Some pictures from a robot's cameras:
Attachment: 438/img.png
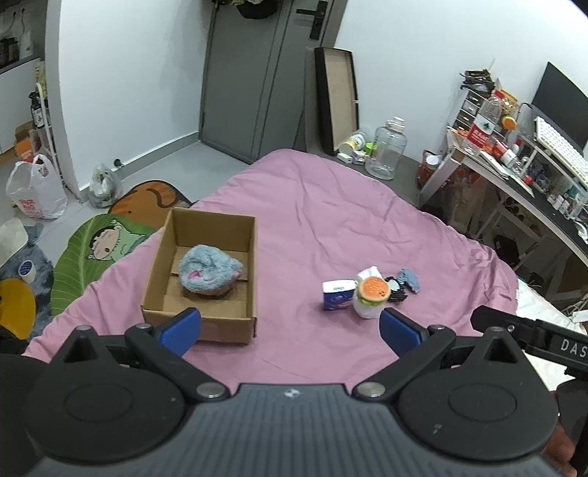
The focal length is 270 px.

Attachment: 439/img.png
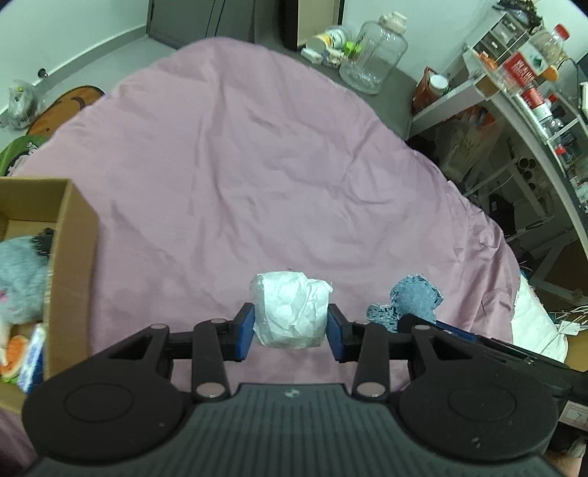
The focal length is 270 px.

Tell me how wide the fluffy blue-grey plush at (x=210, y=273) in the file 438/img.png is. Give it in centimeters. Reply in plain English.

Approximately 9.1cm.

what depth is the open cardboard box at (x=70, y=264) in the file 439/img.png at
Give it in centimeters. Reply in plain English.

Somewhere near 17.5cm.

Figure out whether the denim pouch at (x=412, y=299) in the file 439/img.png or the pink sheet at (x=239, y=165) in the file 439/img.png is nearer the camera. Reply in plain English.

The denim pouch is closer.

